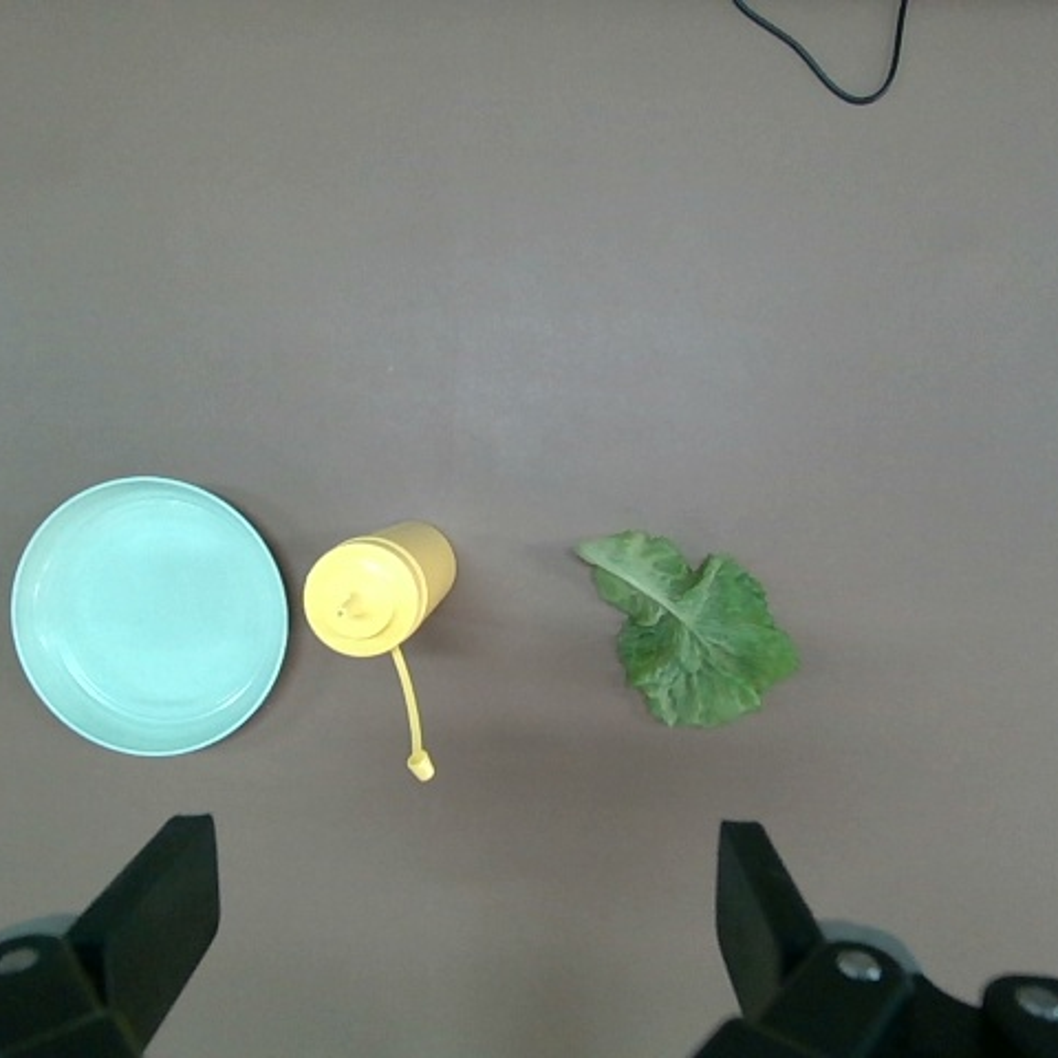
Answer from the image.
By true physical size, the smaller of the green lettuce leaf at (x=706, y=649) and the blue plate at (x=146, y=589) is the green lettuce leaf.
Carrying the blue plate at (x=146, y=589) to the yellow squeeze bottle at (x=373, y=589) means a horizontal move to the right in the frame.
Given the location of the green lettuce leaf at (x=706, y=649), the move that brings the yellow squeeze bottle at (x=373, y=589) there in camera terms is 20.4 centimetres right, 5.2 centimetres down and 15.1 centimetres forward.
